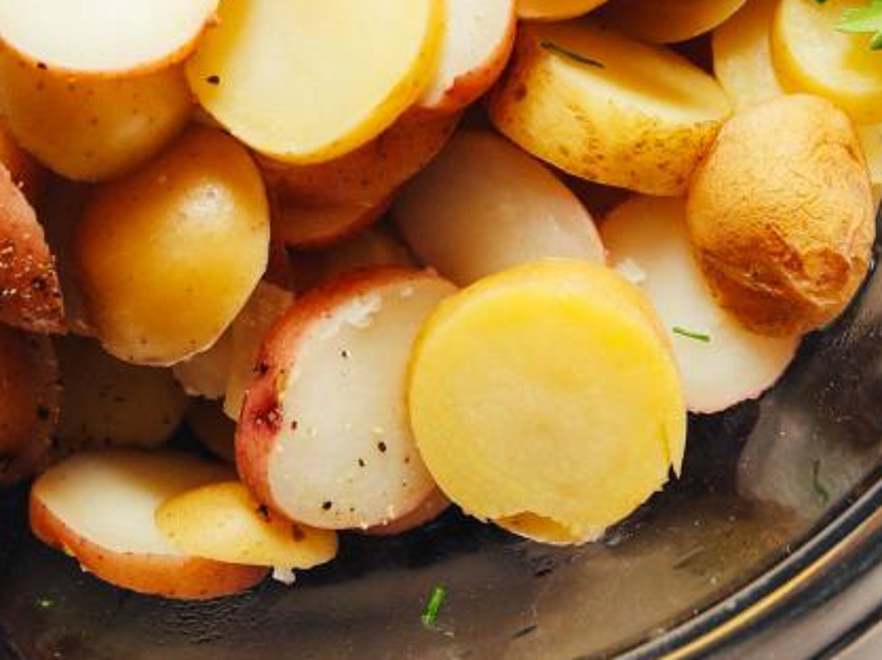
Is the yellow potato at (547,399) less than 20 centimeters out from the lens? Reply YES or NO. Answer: NO
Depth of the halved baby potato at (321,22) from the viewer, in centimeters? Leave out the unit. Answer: 44.7
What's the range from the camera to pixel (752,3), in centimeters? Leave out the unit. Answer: 47.5
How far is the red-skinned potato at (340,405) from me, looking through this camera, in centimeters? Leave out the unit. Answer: 45.4
